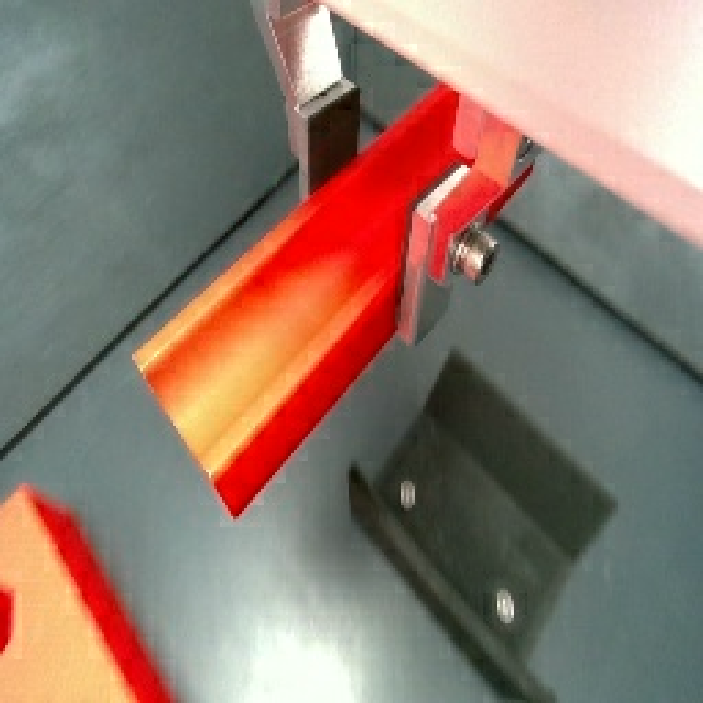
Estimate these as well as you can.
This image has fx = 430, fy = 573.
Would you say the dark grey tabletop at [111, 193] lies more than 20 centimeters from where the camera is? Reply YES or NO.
YES
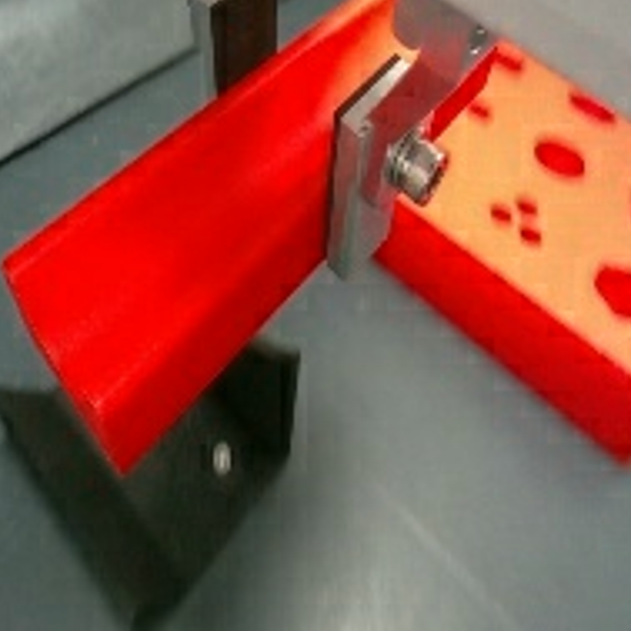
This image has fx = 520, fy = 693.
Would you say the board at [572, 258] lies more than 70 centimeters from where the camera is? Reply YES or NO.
NO
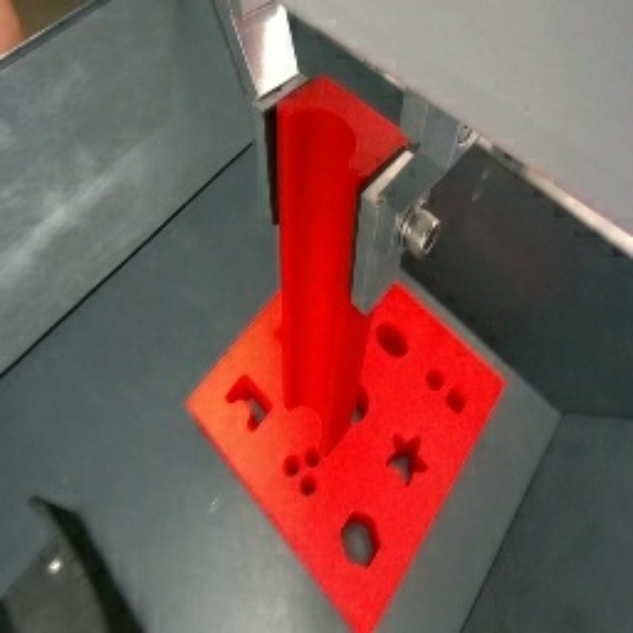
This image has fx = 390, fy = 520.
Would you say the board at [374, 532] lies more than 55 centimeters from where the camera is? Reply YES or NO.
NO
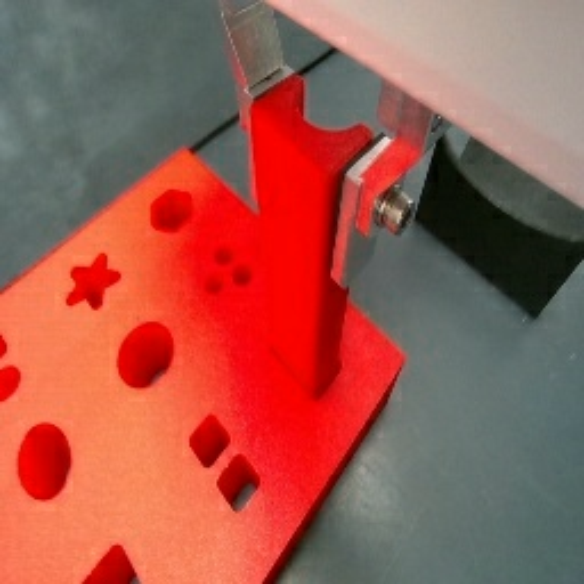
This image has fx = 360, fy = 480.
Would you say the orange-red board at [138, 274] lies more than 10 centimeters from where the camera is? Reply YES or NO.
YES
